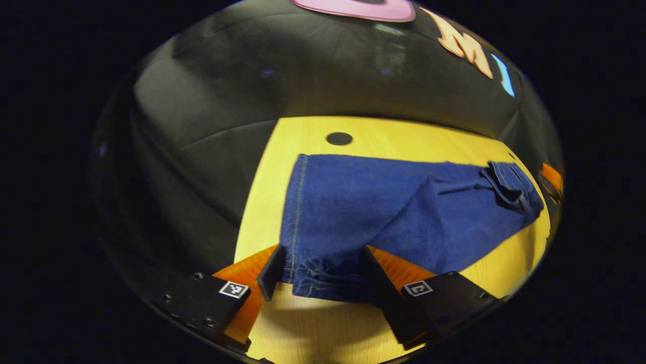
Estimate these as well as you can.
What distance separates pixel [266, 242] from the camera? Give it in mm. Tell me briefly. 172 millimeters, roughly.
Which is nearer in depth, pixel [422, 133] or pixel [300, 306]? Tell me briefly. Pixel [300, 306].
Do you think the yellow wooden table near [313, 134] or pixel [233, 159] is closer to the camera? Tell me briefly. The yellow wooden table near [313, 134] is closer.
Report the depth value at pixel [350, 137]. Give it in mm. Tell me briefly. Maybe 330 millimeters.
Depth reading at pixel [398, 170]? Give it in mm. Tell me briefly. 246 millimeters from the camera.
